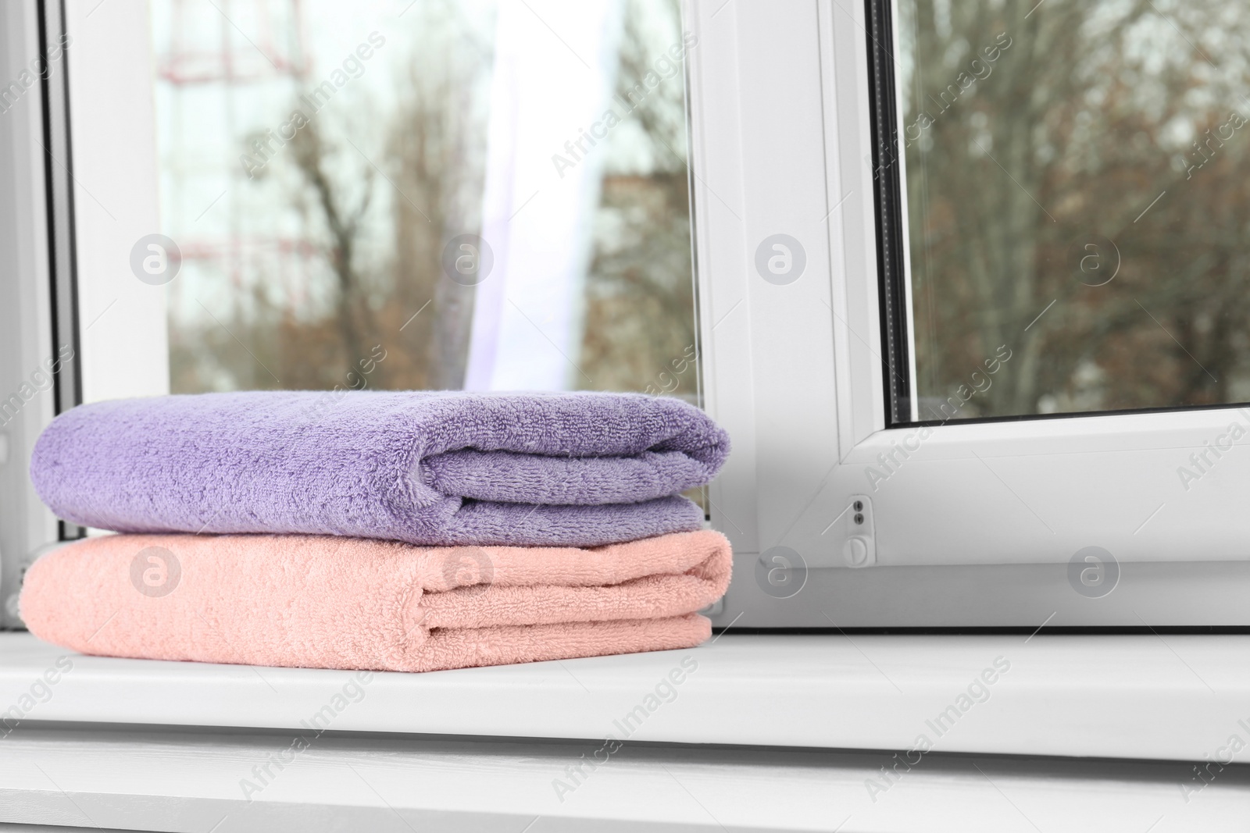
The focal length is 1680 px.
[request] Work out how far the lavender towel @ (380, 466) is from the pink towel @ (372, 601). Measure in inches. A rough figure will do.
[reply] 3 inches
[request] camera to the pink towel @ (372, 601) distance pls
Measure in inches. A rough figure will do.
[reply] 32 inches
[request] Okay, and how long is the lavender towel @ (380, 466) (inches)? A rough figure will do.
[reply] 14 inches
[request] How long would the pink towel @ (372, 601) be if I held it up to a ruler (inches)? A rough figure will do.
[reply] 14 inches
